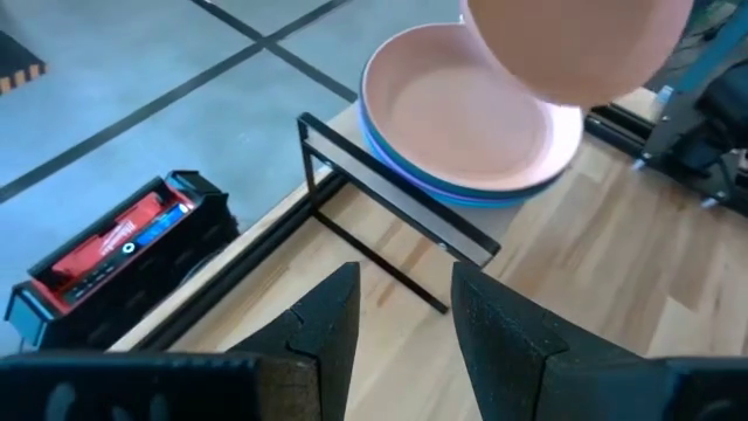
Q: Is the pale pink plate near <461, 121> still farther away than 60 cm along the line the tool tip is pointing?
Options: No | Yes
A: No
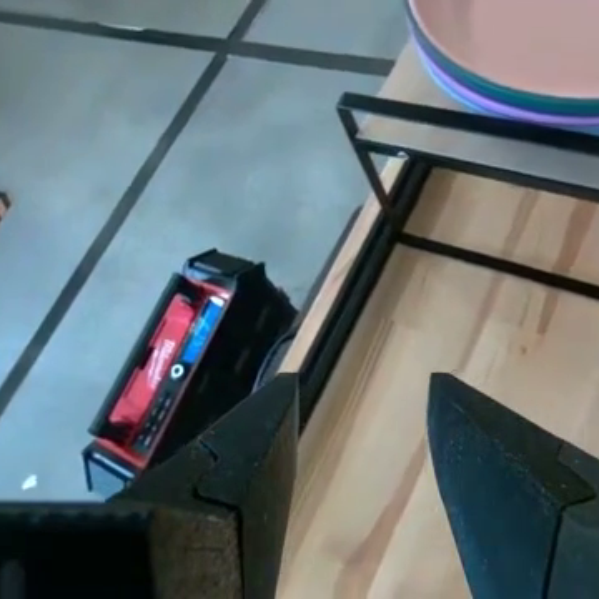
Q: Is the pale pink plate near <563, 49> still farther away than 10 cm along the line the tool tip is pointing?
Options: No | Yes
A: Yes
